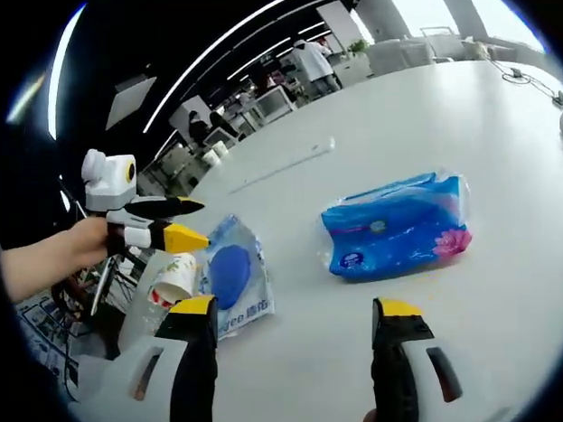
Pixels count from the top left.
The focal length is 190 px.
Can you tell how far the paper cup at (175,278) is from the camera (mm)? Return JSON. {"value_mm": 254}
Of the point at (388,134) and the tissue pack at (397,227), which one is farther from the camera? Return JSON. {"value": "point at (388,134)"}
Depth to the point at (150,324), please. In mm, please. Return JSON. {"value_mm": 250}
Which one's nearer, the point at (451,258) or the wipes pack at (234,276)? Return JSON. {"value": "point at (451,258)"}
